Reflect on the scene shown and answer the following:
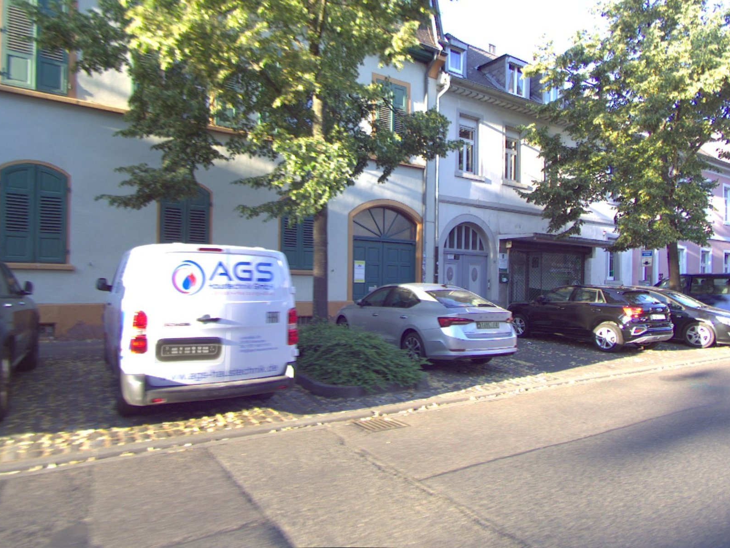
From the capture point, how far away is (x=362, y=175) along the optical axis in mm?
14091

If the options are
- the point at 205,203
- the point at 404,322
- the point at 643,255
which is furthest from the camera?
the point at 643,255

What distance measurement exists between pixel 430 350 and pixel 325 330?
1.83 m

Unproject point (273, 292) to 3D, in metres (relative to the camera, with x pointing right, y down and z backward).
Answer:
(-1.03, 0.19, -4.97)

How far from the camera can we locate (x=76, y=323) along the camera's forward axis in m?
9.88

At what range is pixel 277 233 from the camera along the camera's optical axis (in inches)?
493

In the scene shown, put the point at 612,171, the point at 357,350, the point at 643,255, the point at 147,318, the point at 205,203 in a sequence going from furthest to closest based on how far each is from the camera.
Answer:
the point at 643,255, the point at 612,171, the point at 205,203, the point at 357,350, the point at 147,318

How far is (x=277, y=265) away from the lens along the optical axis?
16.6ft

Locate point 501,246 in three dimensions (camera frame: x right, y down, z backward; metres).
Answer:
(5.20, -1.01, -17.45)

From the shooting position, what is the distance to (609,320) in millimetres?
10726

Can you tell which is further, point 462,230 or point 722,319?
point 462,230

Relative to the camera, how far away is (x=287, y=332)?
16.7 ft

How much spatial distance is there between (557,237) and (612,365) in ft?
30.6

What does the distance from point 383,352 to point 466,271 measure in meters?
11.0

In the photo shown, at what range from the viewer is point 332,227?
1356 cm

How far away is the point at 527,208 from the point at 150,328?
16.7 metres

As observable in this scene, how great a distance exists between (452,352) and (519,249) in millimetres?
13238

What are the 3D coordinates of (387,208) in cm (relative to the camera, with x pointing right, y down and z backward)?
(83, -241, -1734)

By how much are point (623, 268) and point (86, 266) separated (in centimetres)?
2245

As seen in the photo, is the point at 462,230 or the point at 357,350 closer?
the point at 357,350

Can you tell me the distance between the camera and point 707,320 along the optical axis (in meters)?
11.8

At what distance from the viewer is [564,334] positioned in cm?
1261

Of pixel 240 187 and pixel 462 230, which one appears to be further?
pixel 462 230
